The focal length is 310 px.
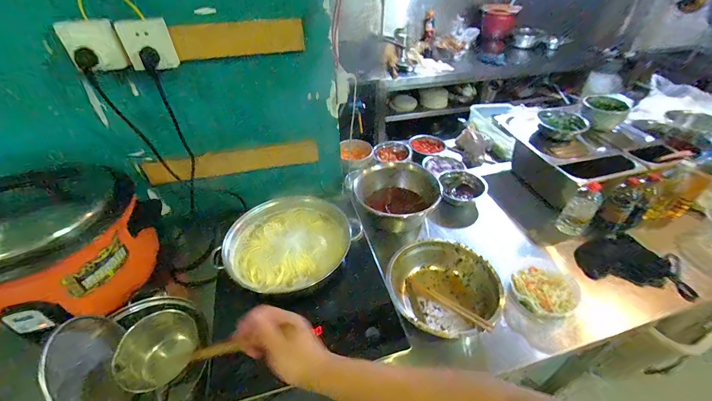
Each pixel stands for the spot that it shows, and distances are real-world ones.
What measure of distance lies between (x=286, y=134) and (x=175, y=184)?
34.6cm

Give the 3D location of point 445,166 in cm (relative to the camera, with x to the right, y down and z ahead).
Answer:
(36.9, -14.2, 128.0)

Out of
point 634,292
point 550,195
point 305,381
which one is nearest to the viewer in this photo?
point 305,381

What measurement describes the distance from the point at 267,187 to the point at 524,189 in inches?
34.41

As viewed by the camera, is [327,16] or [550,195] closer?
[327,16]

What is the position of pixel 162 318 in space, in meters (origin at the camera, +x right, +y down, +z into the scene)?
(-0.404, 0.245, 0.647)

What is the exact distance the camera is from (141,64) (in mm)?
662

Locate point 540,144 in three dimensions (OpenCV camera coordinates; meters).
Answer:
(0.691, -0.210, 1.160)

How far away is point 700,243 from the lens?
0.922 m

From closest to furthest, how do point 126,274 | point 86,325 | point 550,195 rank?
1. point 86,325
2. point 126,274
3. point 550,195

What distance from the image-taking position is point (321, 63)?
794 millimetres

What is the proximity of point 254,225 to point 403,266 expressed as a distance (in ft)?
1.238

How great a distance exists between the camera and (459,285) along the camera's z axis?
2.571ft

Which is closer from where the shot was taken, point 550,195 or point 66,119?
point 66,119

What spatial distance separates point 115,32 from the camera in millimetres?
630

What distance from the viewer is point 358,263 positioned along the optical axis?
0.651m

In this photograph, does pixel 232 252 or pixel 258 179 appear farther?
pixel 258 179

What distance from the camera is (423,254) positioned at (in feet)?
2.619

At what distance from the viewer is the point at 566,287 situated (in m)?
0.750

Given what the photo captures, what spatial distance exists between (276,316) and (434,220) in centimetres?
66.6

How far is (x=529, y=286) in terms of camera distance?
0.761 m

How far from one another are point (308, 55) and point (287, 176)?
1.157 feet

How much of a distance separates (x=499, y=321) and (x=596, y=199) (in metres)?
0.464
